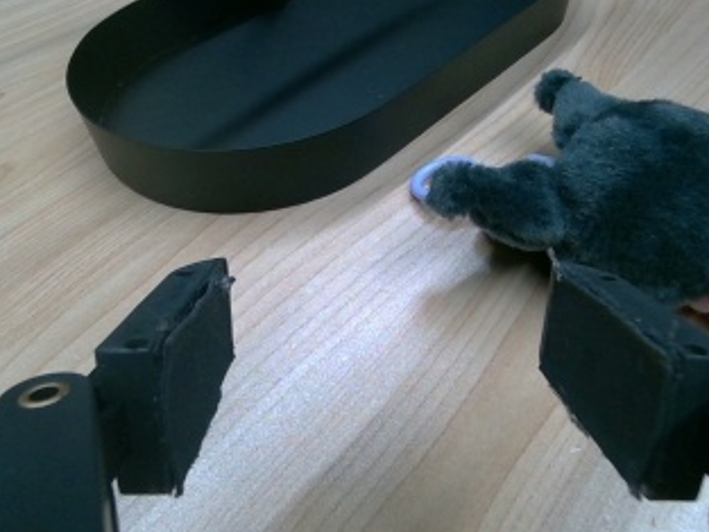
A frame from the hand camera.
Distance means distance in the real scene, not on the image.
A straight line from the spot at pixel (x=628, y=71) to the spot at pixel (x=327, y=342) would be 210 millimetres long.
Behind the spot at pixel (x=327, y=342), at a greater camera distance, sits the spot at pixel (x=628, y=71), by 91 millimetres.
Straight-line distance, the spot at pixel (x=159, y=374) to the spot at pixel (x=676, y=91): 265 millimetres.
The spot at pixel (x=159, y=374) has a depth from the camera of 68 millimetres.
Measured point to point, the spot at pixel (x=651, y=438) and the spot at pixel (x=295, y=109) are 196 millimetres apart.
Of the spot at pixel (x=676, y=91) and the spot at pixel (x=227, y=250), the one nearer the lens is the spot at pixel (x=227, y=250).
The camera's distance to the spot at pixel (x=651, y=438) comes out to 72 millimetres.
